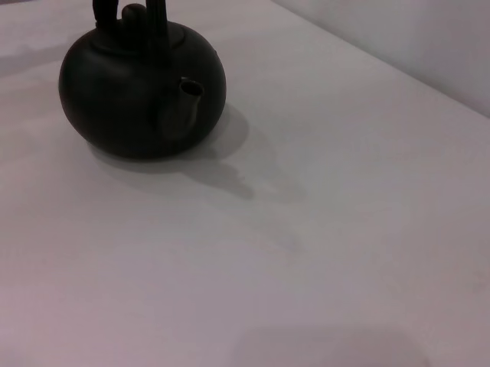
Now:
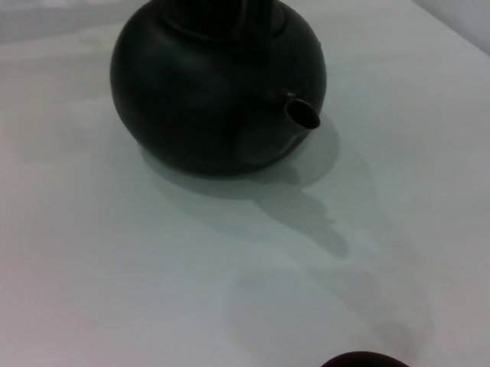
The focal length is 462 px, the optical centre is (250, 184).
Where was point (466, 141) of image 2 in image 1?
[346, 114]
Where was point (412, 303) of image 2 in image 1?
[300, 220]
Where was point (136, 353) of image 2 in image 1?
[98, 275]
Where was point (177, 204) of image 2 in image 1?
[122, 182]
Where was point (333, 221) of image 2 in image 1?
[243, 178]
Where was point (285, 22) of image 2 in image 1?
[184, 37]
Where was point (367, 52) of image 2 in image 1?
[271, 63]
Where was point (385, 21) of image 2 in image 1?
[285, 39]
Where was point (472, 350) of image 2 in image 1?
[342, 242]
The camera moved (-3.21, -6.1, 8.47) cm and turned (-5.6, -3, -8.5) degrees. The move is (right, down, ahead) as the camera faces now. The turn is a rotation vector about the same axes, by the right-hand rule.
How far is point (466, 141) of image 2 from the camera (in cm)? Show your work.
Match in image 1: (346, 114)
Lens distortion: small
Corrected for the turn = (346, 114) rotated by (5.6, 3, 8.5) degrees = (387, 83)
Shift in x = 387 - 466 = -79 px
Pixels from centre = 387 - 250 = 137 px
Depth = (focal length * move right - pixels from centre * move ahead) / shift = (462 * (-3.21) - 137 * 8.47) / (-79) = (-1483.02 - 1160.39) / (-79) = -2643.41 / (-79) = 33.5 cm
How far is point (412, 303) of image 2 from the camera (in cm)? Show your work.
Match in image 1: (300, 220)
Lens distortion: small
Corrected for the turn = (300, 220) rotated by (5.6, 3, 8.5) degrees = (322, 184)
Shift in y = 184 - 303 = -119 px
Pixels from centre = 184 - 184 = 0 px
Depth = (focal length * move down - pixels from centre * move ahead) / shift = (462 * (-6.1) - 0 * 8.47) / (-119) = (-2818.2 - 0) / (-119) = -2818.2 / (-119) = 23.7 cm
